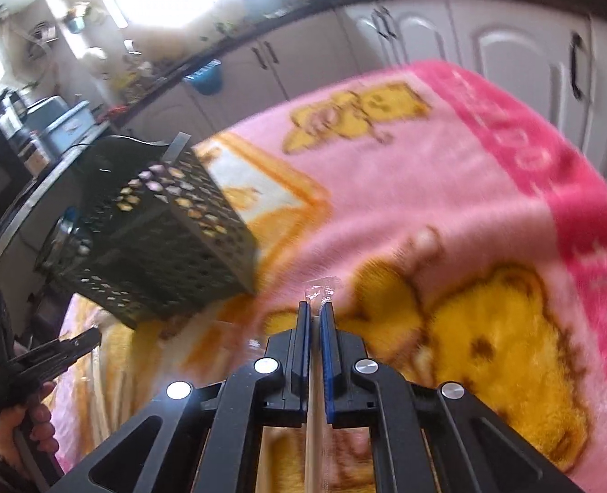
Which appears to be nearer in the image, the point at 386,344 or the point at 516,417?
the point at 516,417

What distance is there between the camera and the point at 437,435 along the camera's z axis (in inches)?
2.16

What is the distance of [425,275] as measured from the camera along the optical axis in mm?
170

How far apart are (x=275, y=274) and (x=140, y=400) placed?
18.3 centimetres

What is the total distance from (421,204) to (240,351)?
185 mm

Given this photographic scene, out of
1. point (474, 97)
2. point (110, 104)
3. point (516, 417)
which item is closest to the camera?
point (516, 417)

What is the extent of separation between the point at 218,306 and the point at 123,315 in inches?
4.61

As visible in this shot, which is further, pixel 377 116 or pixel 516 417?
pixel 377 116

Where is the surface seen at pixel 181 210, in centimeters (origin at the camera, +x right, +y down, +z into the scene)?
(-7.5, -2.2, 16.0)

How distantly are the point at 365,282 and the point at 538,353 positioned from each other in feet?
0.409

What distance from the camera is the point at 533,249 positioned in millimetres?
145

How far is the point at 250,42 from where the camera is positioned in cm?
103.5

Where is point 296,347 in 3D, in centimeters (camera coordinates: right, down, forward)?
(-0.2, 3.4, 9.0)

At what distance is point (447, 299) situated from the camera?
16.0cm

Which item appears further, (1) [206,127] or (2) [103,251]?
(1) [206,127]

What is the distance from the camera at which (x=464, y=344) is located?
0.138 m

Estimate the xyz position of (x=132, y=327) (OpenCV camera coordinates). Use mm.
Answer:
(-190, 90, 259)

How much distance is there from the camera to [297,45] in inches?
42.79

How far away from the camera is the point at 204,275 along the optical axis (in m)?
0.210

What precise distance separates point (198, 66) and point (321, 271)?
1.304 meters

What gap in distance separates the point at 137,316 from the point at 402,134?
35.7cm

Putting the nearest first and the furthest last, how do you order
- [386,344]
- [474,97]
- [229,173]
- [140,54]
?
[386,344] < [474,97] < [229,173] < [140,54]

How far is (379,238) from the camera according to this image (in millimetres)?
211
